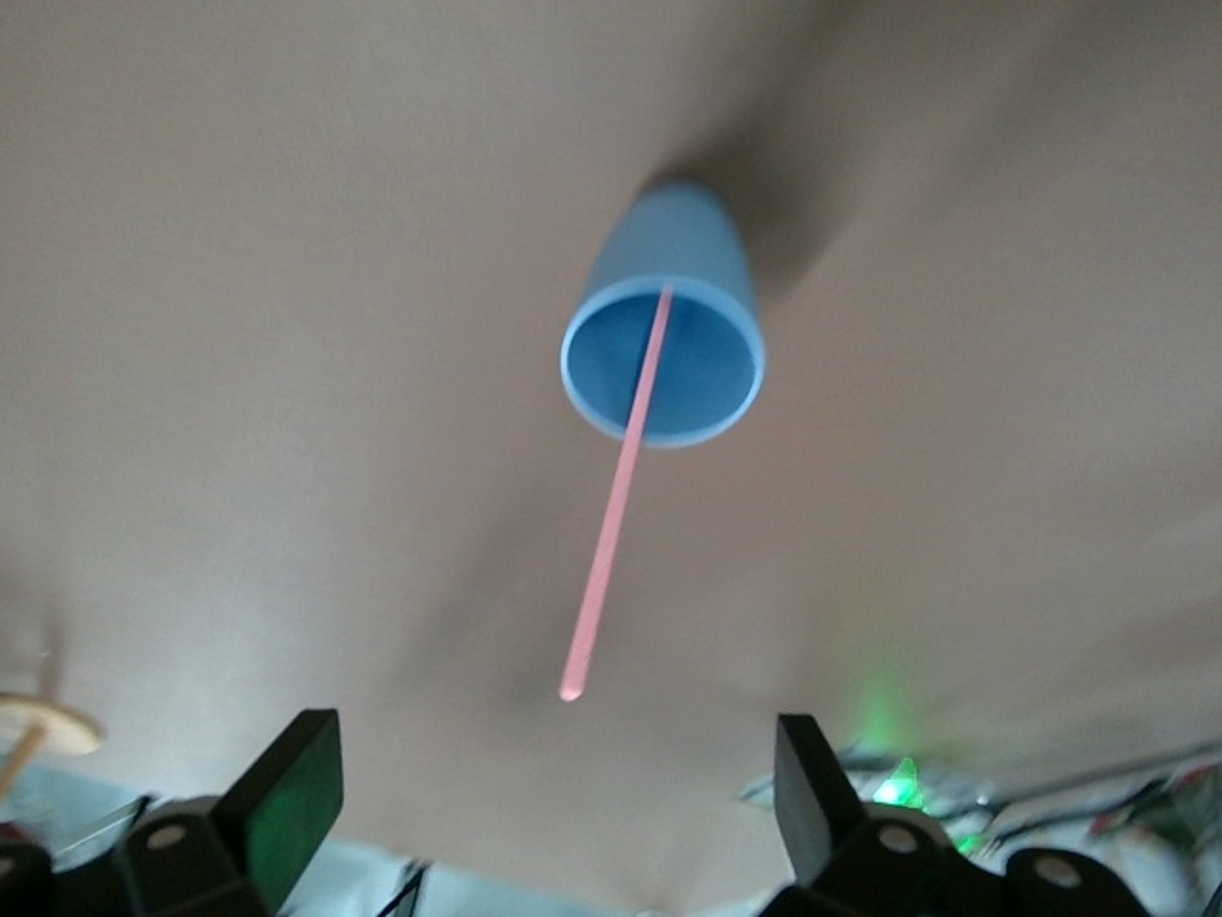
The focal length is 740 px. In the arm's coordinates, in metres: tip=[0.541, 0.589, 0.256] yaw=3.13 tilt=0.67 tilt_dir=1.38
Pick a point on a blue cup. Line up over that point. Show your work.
Blue cup: at (676, 239)
Where the gripper would land: (660, 207)
Offset right in the picture ~ 0.012 m
Offset up in the picture ~ 0.023 m (measured in the arm's xy plane; from this camera angle, the point appears below the landing spot)
Picture right, in the arm's axes = (cos(yaw), sin(yaw)) = (cos(3.13), sin(3.13)) = (-1.000, 0.012)
Picture up, in the arm's axes = (-sin(yaw), cos(yaw)) = (-0.012, -1.000)
Move = offset right * picture right + offset up * picture up = 0.012 * (-1.000, 0.012) + 0.023 * (-0.012, -1.000) = (-0.012, -0.023) m
New position = tip + move = (0.541, 0.589) + (-0.012, -0.023) = (0.529, 0.566) m
Length of the move = sqrt((-0.012)**2 + (-0.023)**2) = 0.026 m
Already lined up (within 0.02 m)? 0.026 >= 0.02, so no
